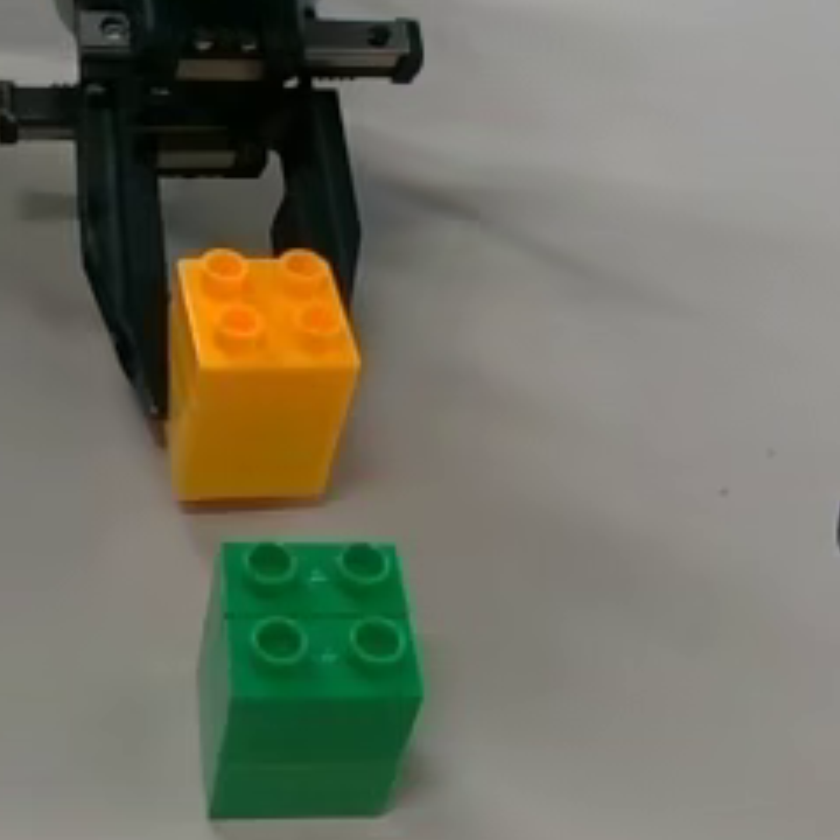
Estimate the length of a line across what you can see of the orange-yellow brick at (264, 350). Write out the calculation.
Real span ≈ 4.8 cm
Opposite edges: (264, 260), (264, 498)
Span in the image = 498 - 260 = 238 px
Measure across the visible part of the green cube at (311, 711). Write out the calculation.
Real span ≈ 4.5 cm
Opposite edges: (311, 547), (311, 813)
Span in the image = 813 - 547 = 266 px
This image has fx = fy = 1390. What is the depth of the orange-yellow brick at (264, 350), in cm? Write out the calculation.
Distance = focal length × real span / span in the image = 1390 × 4.8 / 238 = 28.0 cm
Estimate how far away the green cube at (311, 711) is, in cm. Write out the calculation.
Distance = focal length × real span / span in the image = 1390 × 4.5 / 266 = 23.5 cm
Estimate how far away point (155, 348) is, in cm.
29.0
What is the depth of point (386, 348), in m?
0.324
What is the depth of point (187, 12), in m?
0.292
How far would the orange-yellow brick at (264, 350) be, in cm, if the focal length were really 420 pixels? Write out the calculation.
Distance = focal length × real span / span in the image = 420 × 4.8 / 238 = 8.5 cm
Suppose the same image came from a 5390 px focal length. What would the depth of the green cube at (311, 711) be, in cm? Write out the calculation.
Distance = focal length × real span / span in the image = 5390 × 4.5 / 266 = 91.2 cm
